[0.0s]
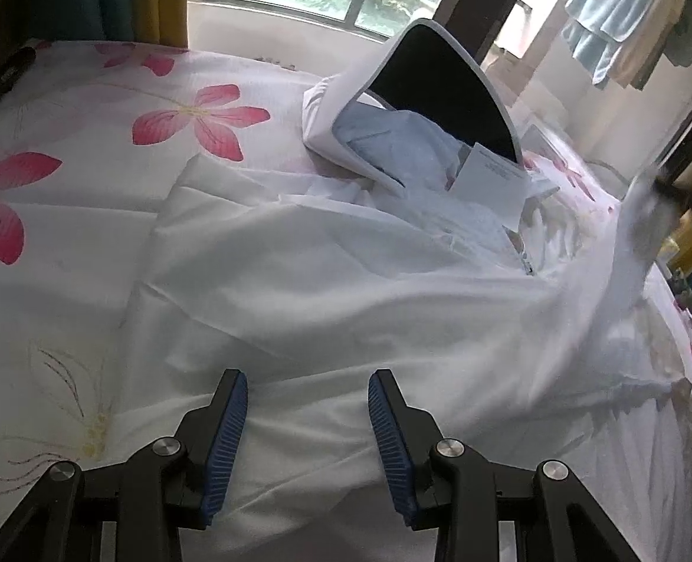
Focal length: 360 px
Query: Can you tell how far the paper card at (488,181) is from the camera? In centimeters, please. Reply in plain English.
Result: Looking through the camera, the paper card at (488,181) is about 28.3cm away.
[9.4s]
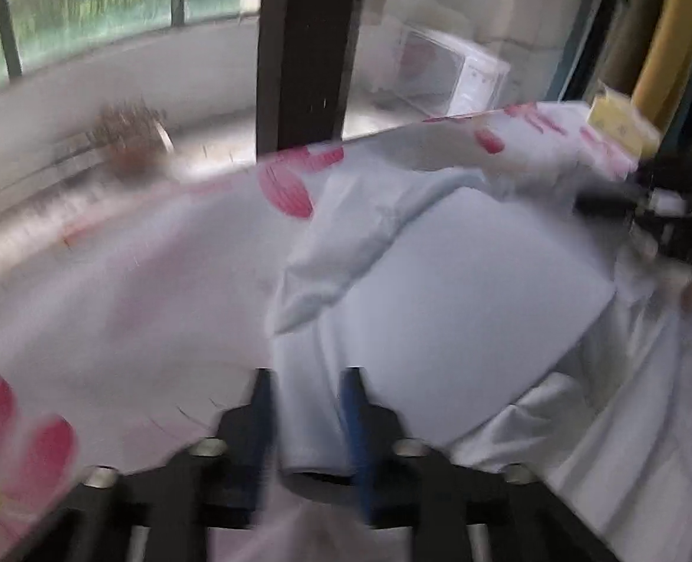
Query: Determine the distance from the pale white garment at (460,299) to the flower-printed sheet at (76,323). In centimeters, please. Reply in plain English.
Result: A straight line from the pale white garment at (460,299) to the flower-printed sheet at (76,323) would be 16.6cm long.
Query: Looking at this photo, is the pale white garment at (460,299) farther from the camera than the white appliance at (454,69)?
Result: No.
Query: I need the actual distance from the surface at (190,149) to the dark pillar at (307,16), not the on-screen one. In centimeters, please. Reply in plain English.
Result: Straight-line distance, the surface at (190,149) to the dark pillar at (307,16): 140.4cm.
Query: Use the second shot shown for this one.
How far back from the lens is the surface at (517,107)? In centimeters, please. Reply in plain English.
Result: The camera sees the surface at (517,107) at a depth of 36.6cm.
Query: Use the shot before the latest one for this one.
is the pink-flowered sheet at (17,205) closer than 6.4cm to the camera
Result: No.
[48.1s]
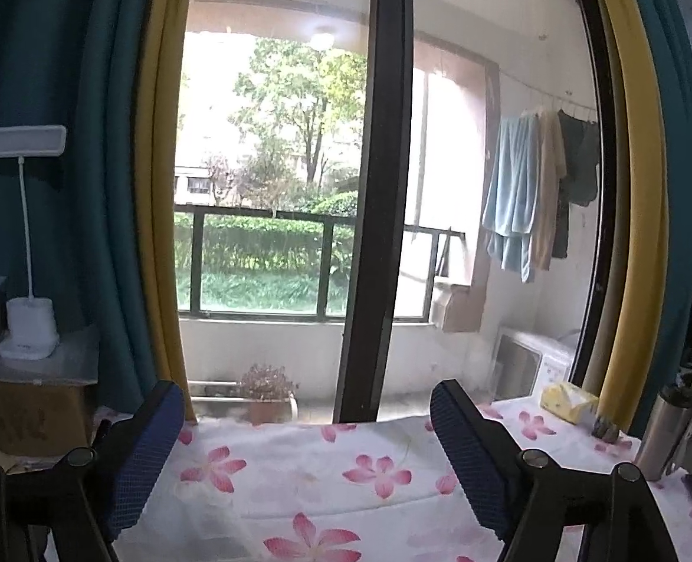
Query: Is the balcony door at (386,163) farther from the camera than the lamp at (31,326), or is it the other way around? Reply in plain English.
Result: Checking the balcony door at (386,163) against the lamp at (31,326), the farther from the camera turns out to be the balcony door.
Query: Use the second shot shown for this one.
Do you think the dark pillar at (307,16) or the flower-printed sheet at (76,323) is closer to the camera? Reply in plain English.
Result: Between the dark pillar at (307,16) and the flower-printed sheet at (76,323), the one that comes first in depth is the flower-printed sheet.
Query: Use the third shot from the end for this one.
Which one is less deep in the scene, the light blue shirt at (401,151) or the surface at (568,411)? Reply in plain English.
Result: Comparing the light blue shirt at (401,151) and the surface at (568,411), the smaller distance from the camera belongs to the surface at (568,411).
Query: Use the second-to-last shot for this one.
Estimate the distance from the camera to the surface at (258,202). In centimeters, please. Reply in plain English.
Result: The z-distance from the camera to the surface at (258,202) is 18.9cm.
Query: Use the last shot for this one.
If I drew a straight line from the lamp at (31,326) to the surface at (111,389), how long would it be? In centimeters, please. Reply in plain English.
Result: The surface at (111,389) lies at a distance from the lamp at (31,326) of about 17.2cm.
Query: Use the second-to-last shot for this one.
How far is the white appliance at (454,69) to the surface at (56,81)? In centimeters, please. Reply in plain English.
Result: Taking depth into account, the white appliance at (454,69) and the surface at (56,81) are 192.4cm apart.
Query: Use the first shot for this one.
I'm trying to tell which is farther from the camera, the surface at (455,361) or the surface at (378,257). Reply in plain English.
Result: Of the surface at (455,361) and the surface at (378,257), the camera is farther from the surface at (378,257).
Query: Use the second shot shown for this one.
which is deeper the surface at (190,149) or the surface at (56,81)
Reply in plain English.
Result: When the surface at (190,149) and the surface at (56,81) are compared by camera distance, the farther is the surface at (190,149).
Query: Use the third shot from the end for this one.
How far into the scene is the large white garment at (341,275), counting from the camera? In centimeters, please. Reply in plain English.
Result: The large white garment at (341,275) has a depth from the camera of 16.2cm.
